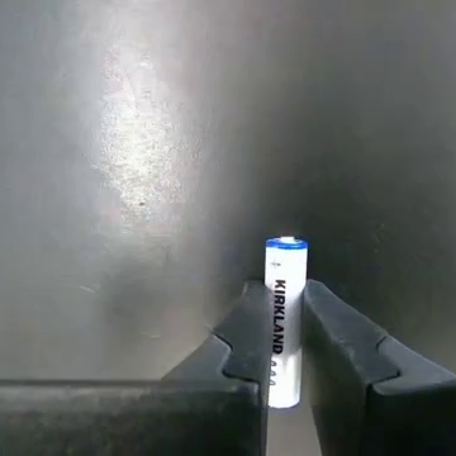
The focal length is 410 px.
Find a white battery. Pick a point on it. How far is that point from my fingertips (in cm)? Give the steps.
Where the fingertips would meet: pixel (283, 302), depth ≈ 11.0 cm
White battery: pixel (286, 271), depth ≈ 8.5 cm
Forward = object depth - fingertip depth = 8.5 - 11.0 = -2.5 cm
Right of the fingertips ≈ -0.2 cm
Down from the fingertips ≈ -1.1 cm
Distance = √(forward² + right² + down²) = √((-2.5)² + (-0.2)² + (-1.1)²) = 2.7 cm
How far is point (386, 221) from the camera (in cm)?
8.5
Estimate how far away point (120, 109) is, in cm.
9.8
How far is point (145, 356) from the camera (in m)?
0.107
